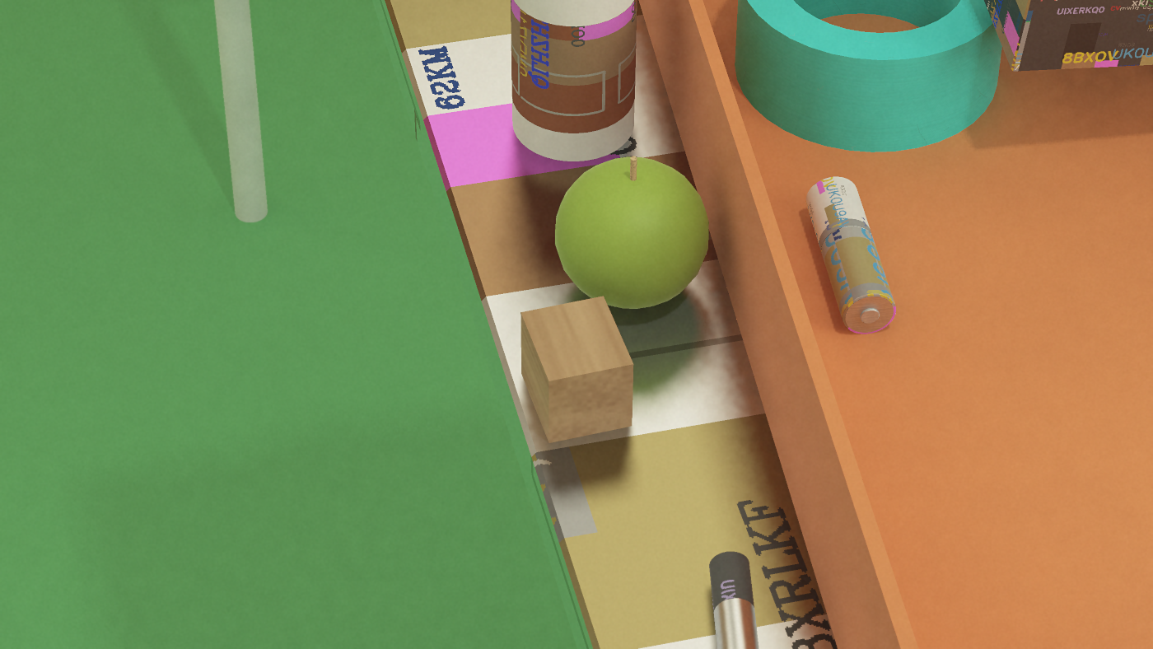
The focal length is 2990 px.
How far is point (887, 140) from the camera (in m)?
1.225
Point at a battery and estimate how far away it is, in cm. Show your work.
Pixel: (850, 255)
Opposite edges: (825, 263), (876, 246)
Size in the image = √((876 − 825)² + (263 − 246)²) = 54 px
Real size ≈ 2.1 cm
Distance from the camera = focal length × real size / size in the image = 2990 × 2.1 / 54 = 116.3 cm
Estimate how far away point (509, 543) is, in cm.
229.9
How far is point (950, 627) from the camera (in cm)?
104.1
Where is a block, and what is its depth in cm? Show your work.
Pixel: (576, 369)
Opposite edges: (564, 304), (590, 434)
Size in the image = √((590 − 564)² + (434 − 304)²) = 133 px
Real size ≈ 5.0 cm
Distance from the camera = focal length × real size / size in the image = 2990 × 5.0 / 133 = 112.4 cm
